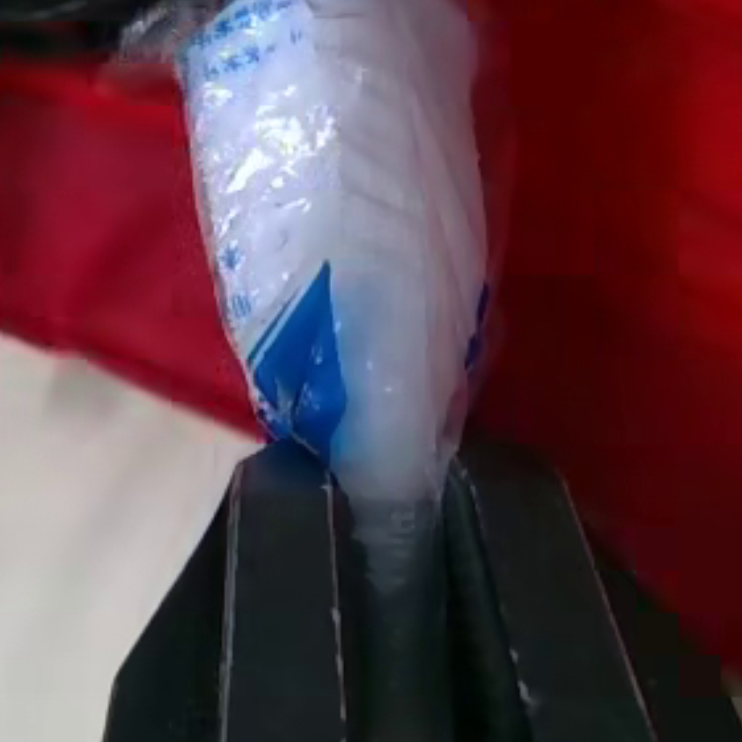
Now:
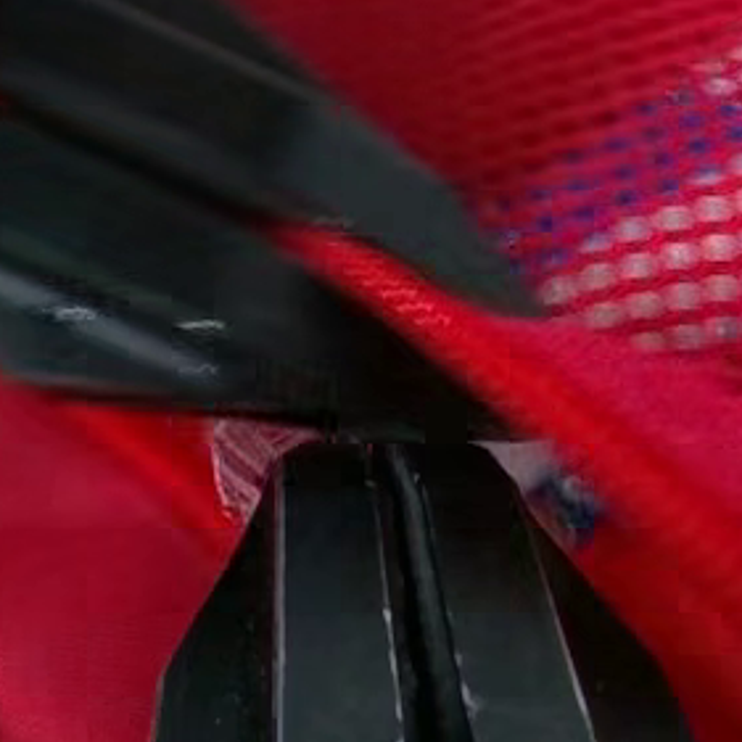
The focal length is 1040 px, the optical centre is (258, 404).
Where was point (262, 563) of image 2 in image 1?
on the gripper
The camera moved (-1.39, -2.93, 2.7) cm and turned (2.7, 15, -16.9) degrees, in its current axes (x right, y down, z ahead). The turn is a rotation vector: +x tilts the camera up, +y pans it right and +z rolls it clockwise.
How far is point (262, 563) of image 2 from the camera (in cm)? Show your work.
Same point in image 1: it moves with the camera, so can't triangulate
Depth by eye ≈ 7.2 cm
